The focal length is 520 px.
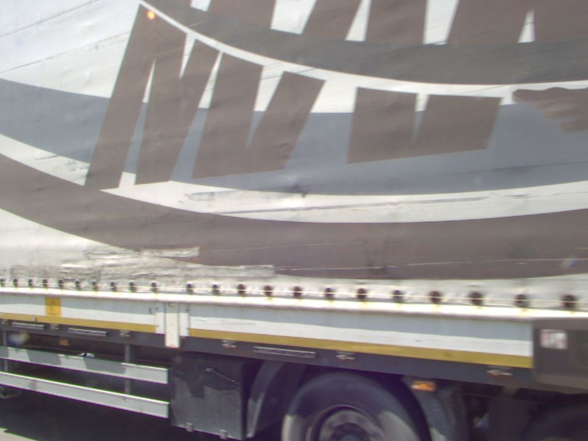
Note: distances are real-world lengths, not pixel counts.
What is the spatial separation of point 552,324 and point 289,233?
1.43 m

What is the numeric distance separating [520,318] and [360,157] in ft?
3.65

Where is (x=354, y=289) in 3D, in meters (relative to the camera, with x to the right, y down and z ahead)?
(0.33, 0.37, 2.85)

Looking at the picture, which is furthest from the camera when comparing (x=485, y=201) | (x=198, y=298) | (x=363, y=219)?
(x=198, y=298)

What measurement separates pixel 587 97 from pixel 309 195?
141 cm

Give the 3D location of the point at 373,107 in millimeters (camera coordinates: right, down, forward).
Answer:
(419, -569, 2834)

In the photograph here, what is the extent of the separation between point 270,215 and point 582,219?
1.61 m

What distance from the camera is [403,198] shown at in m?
2.75

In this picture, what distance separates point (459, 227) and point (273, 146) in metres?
1.18

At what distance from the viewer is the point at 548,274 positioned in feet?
7.83

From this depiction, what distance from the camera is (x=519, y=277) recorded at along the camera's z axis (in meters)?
2.44

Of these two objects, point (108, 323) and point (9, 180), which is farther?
point (9, 180)

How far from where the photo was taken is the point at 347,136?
9.56 feet

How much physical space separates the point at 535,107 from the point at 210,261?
199 centimetres

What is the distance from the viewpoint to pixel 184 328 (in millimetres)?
3400

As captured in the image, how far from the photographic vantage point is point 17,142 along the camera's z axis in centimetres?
443

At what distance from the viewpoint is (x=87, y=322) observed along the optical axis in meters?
3.90

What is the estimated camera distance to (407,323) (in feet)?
8.84

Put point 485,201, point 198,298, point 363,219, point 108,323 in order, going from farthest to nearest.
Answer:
point 108,323, point 198,298, point 363,219, point 485,201

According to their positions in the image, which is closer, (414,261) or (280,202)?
(414,261)

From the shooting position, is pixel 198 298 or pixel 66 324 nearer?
pixel 198 298

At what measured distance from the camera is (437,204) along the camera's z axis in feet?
8.71

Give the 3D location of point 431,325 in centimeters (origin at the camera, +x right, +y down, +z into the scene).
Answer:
(70, 51, 264)
